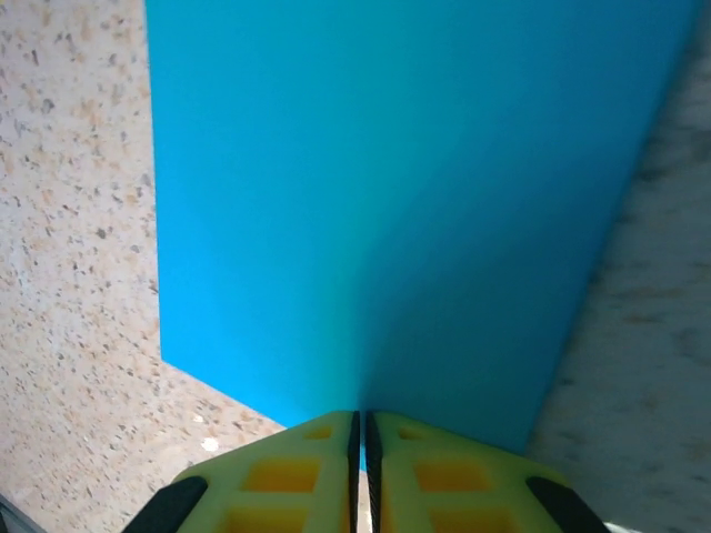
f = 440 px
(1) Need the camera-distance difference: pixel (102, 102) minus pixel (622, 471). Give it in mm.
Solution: Just about 37 mm.
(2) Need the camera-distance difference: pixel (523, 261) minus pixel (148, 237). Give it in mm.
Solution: Just about -48 mm.
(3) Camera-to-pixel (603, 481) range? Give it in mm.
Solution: The camera is 71 mm from pixel (603, 481).
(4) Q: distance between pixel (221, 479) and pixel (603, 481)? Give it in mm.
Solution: Best guess: 61 mm.
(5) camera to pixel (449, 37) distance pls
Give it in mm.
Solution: 61 mm or so.
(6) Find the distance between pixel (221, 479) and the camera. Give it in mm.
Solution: I'd estimate 63 mm.
